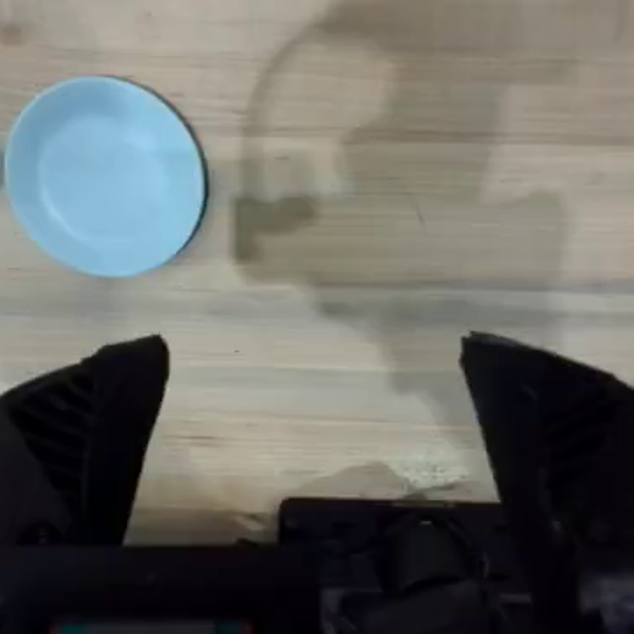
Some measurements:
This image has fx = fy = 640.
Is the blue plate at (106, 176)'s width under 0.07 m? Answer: no
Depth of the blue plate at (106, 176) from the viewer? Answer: approximately 0.374 m
